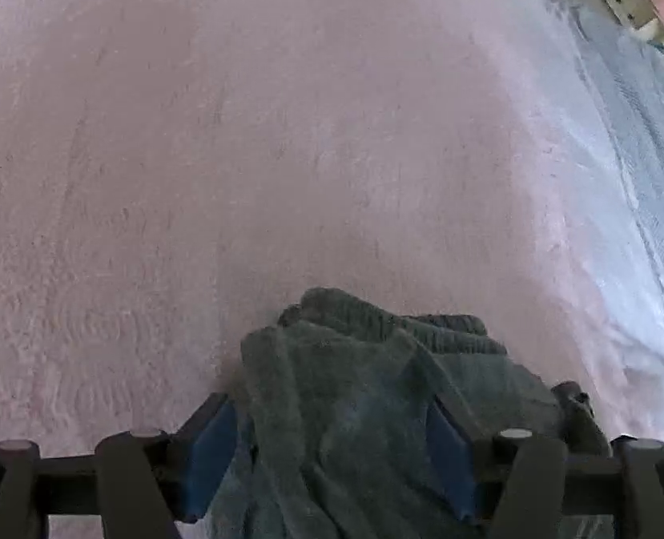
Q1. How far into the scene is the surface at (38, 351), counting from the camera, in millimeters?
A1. 174 mm

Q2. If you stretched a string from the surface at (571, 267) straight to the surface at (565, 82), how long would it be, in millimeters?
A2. 413 mm

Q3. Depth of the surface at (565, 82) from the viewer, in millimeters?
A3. 811 mm

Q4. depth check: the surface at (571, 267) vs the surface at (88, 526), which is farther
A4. the surface at (571, 267)

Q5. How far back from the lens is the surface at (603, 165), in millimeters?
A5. 753 mm

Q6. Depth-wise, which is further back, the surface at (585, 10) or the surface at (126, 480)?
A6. the surface at (585, 10)

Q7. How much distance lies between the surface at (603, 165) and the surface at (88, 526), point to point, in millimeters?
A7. 777 mm

